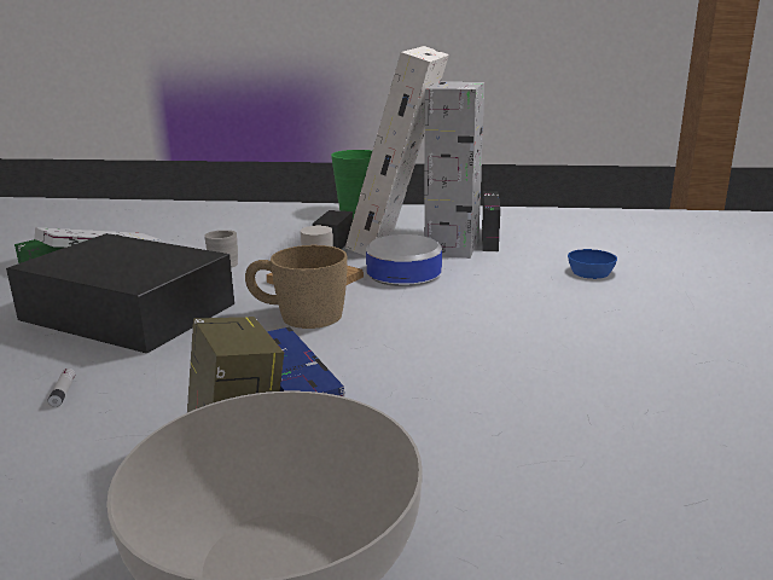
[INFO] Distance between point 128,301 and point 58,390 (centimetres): 9.9
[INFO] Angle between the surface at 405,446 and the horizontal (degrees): 85
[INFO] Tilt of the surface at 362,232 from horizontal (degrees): 90
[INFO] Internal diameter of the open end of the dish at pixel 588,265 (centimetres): 5.0
